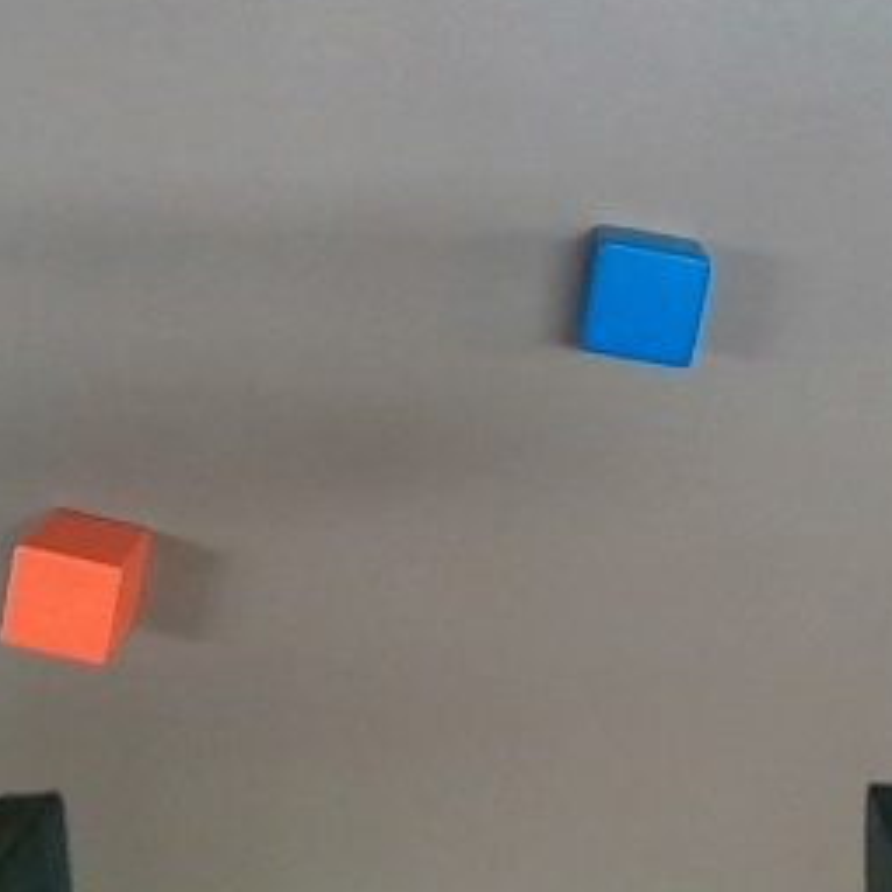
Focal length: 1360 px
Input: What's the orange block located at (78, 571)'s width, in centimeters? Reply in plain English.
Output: Somewhere near 5.8 cm.
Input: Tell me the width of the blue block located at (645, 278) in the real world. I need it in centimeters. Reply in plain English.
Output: Something like 5.1 cm.
